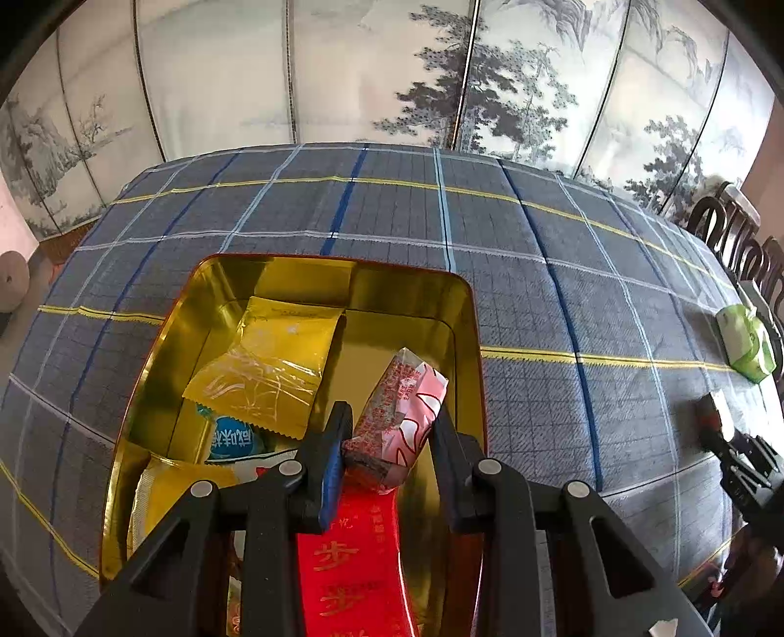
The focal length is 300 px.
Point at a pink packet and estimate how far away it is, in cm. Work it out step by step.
Location: (401, 410)
Endpoints: (365, 404), (426, 439)
Size in pixels = sqrt((426 - 365)**2 + (439 - 404)**2) = 70 px
Physical size ~ 2.4 cm
Depth = focal length * physical size / size in pixels = 300 * 2.4 / 70 = 10.3 cm
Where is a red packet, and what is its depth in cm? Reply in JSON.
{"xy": [352, 582], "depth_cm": 8.1}
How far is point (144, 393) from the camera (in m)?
0.122
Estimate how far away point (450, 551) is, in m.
0.127
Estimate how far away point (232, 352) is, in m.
0.150
